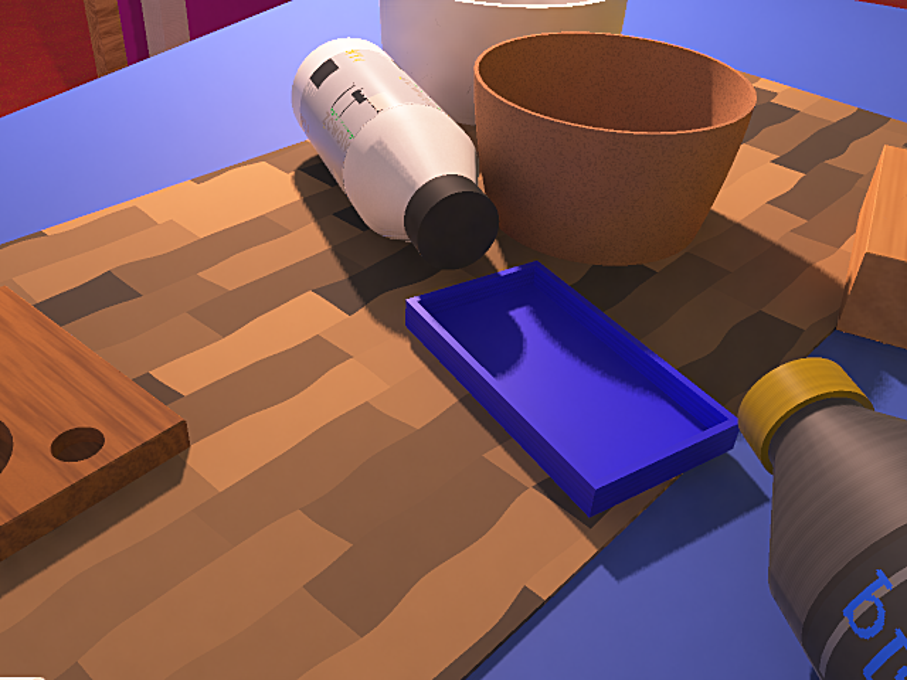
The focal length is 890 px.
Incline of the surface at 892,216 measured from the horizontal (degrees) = 0
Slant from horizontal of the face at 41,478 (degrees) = 0
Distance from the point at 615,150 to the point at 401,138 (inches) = 3
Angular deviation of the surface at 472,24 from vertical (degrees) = 1
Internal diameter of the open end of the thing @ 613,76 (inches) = 4
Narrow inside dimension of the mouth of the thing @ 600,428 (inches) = 2
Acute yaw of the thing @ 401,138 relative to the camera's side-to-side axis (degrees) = 67
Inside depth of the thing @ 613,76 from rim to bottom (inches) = 2
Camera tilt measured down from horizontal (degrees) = 36
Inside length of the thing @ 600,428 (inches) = 4
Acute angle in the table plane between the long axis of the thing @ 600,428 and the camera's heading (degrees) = 34
